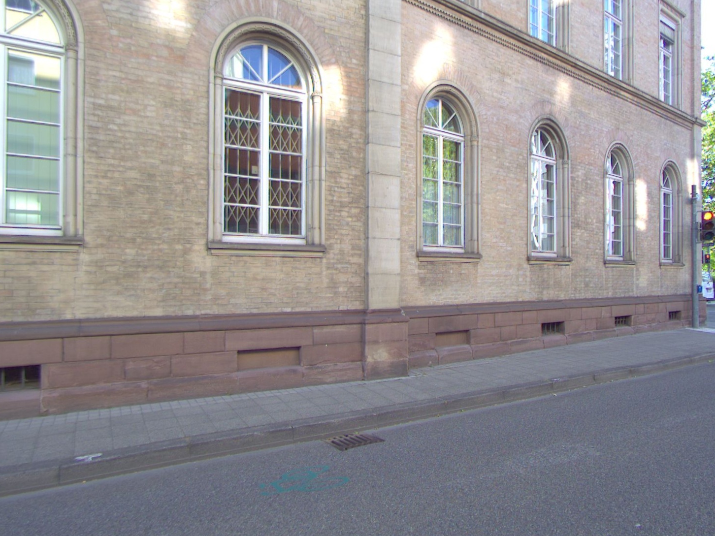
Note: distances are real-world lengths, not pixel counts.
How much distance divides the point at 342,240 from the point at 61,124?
11.6 feet

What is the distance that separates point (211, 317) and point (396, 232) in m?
3.11

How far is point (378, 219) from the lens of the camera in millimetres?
6996

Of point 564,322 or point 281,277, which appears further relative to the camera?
point 564,322

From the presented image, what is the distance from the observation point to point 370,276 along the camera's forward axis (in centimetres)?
689

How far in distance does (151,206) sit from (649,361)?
8267 millimetres

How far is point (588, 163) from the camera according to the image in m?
11.1

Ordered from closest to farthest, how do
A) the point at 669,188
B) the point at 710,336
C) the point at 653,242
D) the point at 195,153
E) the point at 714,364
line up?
the point at 195,153 → the point at 714,364 → the point at 710,336 → the point at 653,242 → the point at 669,188

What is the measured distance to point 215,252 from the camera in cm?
605

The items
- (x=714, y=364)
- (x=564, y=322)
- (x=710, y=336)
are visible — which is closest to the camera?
(x=714, y=364)

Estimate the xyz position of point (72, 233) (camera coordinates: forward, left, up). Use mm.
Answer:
(5317, 3075, 357)

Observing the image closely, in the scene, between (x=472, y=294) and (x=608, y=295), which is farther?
(x=608, y=295)

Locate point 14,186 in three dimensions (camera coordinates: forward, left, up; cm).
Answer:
(531, 369, 84)

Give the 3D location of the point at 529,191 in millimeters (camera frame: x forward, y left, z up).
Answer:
(10134, -3628, 1555)

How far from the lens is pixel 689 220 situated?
45.4ft

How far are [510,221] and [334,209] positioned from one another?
414cm

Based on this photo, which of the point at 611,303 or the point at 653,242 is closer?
the point at 611,303

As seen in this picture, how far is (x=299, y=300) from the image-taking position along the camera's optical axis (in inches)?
257

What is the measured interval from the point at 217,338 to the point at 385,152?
342 centimetres

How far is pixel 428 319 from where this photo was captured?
25.9 feet

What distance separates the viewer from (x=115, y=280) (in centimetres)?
555

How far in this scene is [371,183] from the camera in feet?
22.7

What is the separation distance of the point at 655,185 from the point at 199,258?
1254cm
